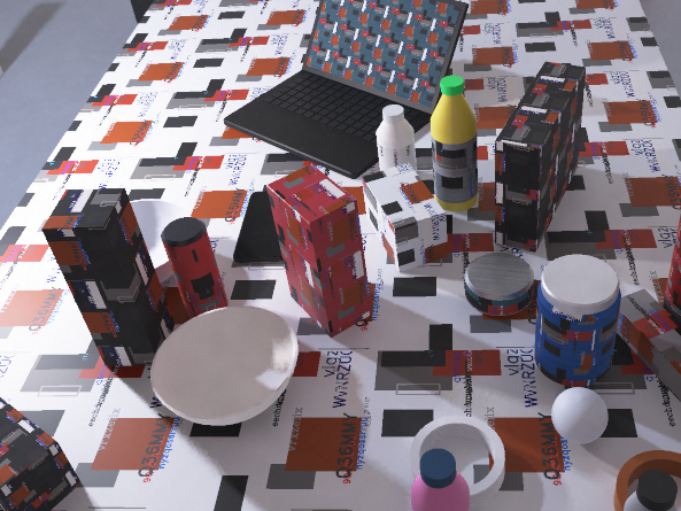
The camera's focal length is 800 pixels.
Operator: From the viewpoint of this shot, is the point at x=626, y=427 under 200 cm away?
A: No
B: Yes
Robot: B
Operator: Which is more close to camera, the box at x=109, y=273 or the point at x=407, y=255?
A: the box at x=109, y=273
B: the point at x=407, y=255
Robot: A
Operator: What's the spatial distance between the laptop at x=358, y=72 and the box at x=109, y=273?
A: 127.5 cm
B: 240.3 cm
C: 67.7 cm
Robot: C
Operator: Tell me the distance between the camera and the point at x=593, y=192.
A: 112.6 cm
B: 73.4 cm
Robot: A
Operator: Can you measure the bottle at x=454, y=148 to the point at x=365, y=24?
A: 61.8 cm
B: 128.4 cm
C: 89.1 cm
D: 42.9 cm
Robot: D
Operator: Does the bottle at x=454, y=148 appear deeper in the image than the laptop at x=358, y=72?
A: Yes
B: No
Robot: B
